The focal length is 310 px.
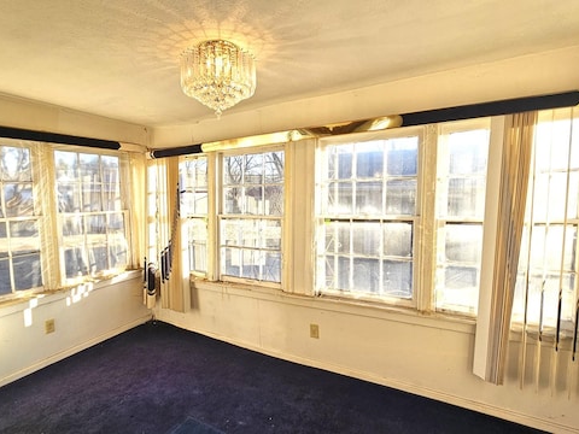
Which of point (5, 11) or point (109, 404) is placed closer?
point (5, 11)

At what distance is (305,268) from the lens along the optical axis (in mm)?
2770

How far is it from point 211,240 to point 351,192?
60.5 inches

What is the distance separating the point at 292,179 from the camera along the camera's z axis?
2770mm

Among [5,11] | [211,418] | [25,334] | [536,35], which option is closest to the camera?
[5,11]

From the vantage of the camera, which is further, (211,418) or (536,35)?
(211,418)

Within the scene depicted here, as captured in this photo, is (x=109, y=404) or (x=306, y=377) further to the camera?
(x=306, y=377)

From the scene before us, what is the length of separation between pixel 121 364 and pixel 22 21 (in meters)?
2.70

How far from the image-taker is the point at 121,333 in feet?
11.0

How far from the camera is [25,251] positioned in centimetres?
255

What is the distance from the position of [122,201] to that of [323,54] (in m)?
2.71

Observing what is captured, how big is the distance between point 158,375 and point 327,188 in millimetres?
2192

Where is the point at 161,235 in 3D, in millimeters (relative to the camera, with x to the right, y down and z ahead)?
(-1492, 214, 3434)

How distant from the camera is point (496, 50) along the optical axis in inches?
76.9

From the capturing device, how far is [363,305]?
2564mm

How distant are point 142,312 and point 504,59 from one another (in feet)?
13.6

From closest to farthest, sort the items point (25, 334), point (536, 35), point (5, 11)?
point (5, 11) < point (536, 35) < point (25, 334)

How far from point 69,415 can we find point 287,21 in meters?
2.89

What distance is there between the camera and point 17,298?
248 cm

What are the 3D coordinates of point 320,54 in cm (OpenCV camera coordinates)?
(17, -98, 188)

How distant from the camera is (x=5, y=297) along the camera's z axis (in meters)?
2.42

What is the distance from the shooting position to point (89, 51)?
5.43 ft

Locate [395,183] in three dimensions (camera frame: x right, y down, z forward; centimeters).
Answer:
(81, -26, 249)
